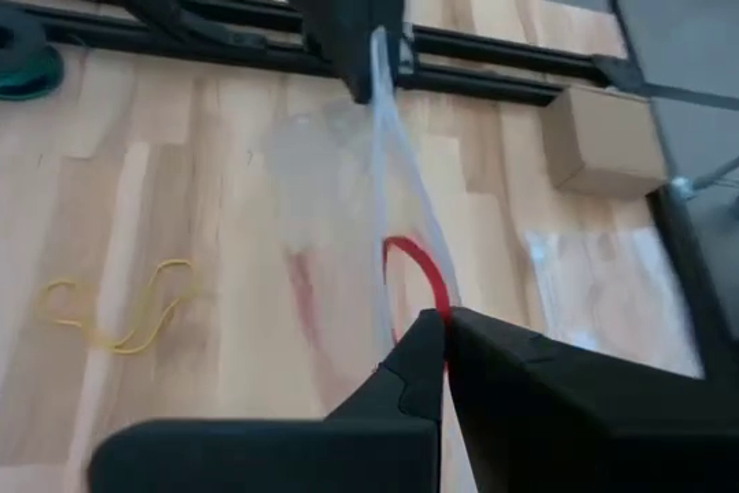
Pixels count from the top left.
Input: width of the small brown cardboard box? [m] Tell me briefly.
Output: Best guess: 0.119 meters.
